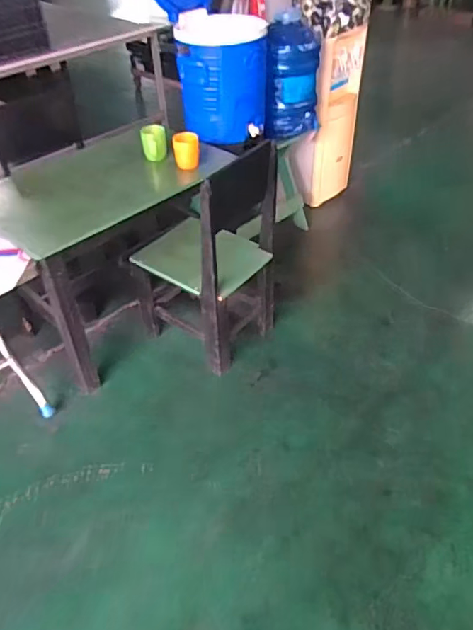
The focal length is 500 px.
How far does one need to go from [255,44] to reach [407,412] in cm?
134.8

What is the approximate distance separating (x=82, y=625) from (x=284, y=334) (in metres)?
1.12

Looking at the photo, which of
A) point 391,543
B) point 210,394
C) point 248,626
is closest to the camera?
point 248,626

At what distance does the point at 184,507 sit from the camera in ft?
4.80

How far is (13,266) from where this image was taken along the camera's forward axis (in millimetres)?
1412

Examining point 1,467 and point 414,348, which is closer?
point 1,467

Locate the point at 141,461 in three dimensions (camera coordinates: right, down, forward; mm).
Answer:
(-299, 464, 1575)

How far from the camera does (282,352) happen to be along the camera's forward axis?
1852 mm

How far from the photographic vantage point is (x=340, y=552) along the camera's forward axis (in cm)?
134.4

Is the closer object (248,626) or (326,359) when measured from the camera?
(248,626)

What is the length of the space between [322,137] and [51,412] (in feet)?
5.53

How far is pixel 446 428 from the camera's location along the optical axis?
5.397 feet

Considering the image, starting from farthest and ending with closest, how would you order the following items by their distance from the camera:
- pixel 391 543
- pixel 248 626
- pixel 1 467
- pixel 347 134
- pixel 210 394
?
pixel 347 134
pixel 210 394
pixel 1 467
pixel 391 543
pixel 248 626

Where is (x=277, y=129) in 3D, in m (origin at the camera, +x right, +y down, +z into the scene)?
(0.166, -0.743, 2.000)

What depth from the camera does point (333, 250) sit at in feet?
8.19

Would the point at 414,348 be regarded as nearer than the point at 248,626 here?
No

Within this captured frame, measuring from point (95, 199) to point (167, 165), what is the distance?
0.965 ft

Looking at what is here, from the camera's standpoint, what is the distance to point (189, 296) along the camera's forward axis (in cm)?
186.5

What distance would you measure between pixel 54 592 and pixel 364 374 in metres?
1.18

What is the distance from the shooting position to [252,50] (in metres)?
1.69

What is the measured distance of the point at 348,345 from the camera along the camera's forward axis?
6.155 ft

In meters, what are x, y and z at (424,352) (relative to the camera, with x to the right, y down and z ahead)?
(0.734, 0.145, 1.946)

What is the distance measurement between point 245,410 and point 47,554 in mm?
725
